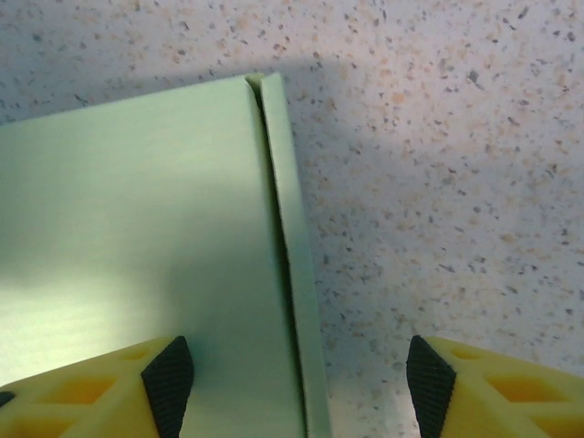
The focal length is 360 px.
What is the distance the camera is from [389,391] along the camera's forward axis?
0.405ft

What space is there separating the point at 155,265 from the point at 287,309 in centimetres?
3.6

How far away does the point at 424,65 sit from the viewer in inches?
5.03

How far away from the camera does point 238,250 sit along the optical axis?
9.1 cm

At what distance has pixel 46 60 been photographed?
145 millimetres

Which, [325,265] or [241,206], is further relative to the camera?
[325,265]

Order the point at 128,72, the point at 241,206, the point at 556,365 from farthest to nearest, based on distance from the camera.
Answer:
1. the point at 128,72
2. the point at 556,365
3. the point at 241,206

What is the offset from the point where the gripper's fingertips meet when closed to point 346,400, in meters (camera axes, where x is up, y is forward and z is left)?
(-0.028, 0.032, -0.017)

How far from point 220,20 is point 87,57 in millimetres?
57

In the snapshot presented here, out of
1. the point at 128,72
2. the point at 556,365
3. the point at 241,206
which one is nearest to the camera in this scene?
the point at 241,206

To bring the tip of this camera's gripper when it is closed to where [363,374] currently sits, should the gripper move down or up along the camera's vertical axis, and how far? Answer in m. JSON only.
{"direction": "down", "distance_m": 0.019}

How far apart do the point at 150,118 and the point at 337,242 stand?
0.072 metres

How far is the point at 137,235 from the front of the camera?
3.70 inches

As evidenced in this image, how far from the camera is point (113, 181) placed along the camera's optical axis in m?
0.095

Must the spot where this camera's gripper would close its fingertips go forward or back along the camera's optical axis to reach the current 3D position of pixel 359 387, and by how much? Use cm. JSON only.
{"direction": "forward", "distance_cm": 3.2}

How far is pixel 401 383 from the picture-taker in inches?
4.85

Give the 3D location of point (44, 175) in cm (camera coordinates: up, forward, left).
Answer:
(1.3, 9.7, 6.9)

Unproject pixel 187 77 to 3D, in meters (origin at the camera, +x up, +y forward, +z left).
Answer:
(0.056, 0.138, 0.041)

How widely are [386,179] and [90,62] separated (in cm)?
12.6

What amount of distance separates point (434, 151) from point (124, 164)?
10.1cm

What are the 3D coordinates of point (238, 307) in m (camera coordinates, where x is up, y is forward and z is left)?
(-0.022, 0.091, 0.014)

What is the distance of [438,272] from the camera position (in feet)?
0.406

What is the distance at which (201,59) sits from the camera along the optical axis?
137 mm

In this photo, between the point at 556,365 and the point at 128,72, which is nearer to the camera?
the point at 556,365

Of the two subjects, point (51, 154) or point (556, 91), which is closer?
point (51, 154)

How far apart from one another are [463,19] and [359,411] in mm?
144

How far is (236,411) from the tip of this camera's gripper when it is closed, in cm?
2.1
